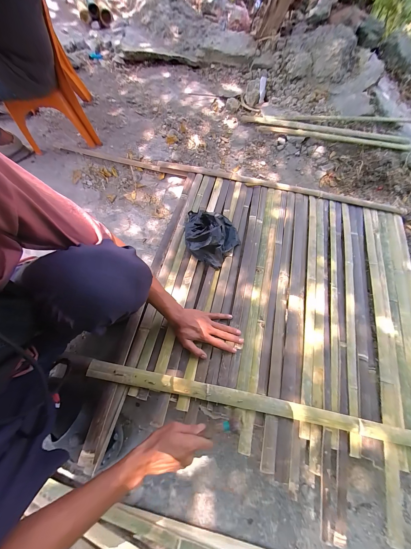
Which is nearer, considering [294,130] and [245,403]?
[245,403]

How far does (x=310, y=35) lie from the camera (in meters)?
0.99

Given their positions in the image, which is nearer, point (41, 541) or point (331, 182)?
point (41, 541)

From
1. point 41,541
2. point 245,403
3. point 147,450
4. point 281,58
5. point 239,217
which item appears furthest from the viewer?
point 281,58

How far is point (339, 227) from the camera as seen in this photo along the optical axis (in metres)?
0.78

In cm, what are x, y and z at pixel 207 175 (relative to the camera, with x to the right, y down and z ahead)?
(0.7, -44.5, 89.2)

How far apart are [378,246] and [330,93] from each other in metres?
0.89

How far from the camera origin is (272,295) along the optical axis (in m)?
0.64

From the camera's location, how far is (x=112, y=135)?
3.460ft

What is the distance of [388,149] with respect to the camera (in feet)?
2.99

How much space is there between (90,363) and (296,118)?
1350 mm

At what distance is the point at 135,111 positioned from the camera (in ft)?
3.71

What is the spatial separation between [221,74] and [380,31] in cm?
84.6

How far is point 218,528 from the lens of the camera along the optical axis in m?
0.49

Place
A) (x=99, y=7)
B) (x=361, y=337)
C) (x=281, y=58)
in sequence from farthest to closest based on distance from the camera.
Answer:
(x=99, y=7)
(x=281, y=58)
(x=361, y=337)

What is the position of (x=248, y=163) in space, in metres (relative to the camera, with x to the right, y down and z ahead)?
(0.202, -0.526, 0.942)

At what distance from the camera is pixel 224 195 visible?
2.715ft

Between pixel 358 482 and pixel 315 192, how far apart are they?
38.07 inches

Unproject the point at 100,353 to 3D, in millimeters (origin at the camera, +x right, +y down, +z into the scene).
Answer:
(-332, 248, 626)

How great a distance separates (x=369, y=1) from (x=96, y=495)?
225.4 cm

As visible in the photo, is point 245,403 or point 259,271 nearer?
point 245,403

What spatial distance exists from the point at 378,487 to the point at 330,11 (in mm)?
2033

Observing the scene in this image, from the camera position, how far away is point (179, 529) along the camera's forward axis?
477 mm
